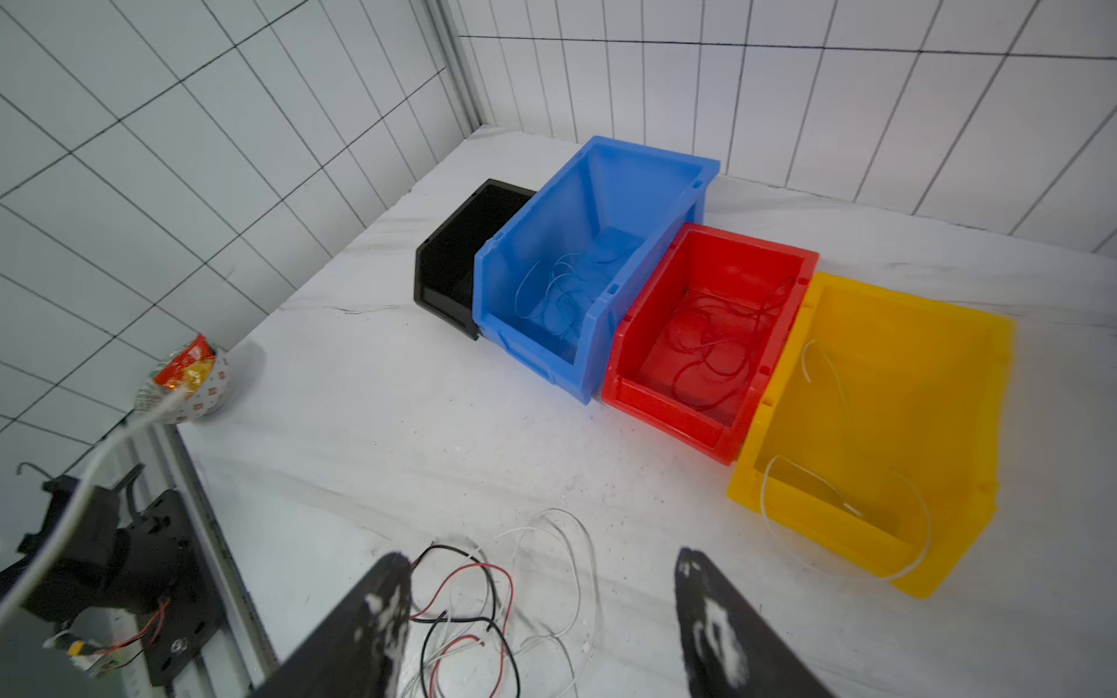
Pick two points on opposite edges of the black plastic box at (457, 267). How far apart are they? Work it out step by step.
True size ~ 18.8 cm
Edges: (439, 316), (492, 179)
Size in pixels = sqrt((492 - 439)**2 + (316 - 179)**2) = 147 px
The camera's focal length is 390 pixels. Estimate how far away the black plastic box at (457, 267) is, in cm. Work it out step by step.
Distance from the camera = focal length * true size / size in pixels = 390 * 18.8 / 147 = 49.9 cm
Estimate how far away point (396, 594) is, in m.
0.082
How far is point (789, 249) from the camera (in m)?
0.342
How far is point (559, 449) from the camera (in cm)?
38.2
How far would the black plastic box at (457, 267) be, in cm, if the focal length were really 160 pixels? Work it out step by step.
Distance from the camera = focal length * true size / size in pixels = 160 * 18.8 / 147 = 20.5 cm
